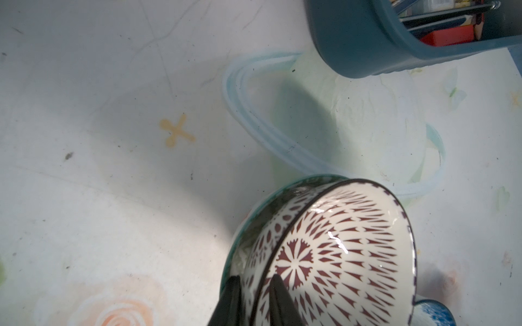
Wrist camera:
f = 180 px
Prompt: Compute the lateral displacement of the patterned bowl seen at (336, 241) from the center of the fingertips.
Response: 6.0 cm to the right

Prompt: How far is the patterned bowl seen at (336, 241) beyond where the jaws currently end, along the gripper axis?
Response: 3.8 cm

